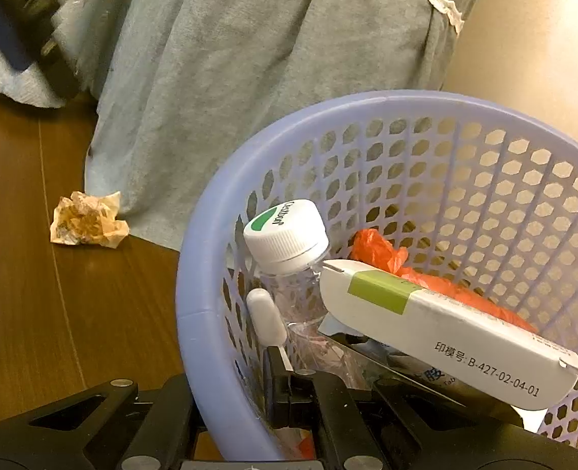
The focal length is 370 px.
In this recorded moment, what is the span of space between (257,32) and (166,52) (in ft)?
0.29

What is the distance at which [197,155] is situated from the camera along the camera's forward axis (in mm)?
384

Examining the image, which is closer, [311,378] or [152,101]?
[311,378]

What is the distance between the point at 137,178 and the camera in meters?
0.36

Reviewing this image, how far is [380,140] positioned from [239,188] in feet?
0.29

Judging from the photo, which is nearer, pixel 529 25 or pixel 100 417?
pixel 100 417

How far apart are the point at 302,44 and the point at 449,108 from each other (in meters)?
0.19

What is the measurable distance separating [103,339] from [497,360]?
0.873ft

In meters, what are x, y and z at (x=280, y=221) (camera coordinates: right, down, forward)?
(-0.003, -0.005, 0.133)

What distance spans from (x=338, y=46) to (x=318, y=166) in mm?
213

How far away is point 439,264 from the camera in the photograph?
22.8cm

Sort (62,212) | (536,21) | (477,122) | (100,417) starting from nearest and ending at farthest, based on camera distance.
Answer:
(100,417), (477,122), (62,212), (536,21)

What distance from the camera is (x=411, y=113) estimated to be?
187 millimetres

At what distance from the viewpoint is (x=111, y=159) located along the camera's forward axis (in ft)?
1.40

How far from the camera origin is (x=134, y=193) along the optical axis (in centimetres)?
36.7

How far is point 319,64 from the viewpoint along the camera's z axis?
0.33m

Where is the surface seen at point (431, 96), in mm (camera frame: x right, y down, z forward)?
(76, -74, 184)

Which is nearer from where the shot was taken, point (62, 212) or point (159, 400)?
point (159, 400)

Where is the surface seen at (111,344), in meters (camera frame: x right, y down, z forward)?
(-0.132, 0.081, 0.254)

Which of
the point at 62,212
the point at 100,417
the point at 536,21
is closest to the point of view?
the point at 100,417

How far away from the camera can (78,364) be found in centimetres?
22.5

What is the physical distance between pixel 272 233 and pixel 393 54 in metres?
0.29

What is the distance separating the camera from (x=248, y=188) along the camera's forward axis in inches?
5.71
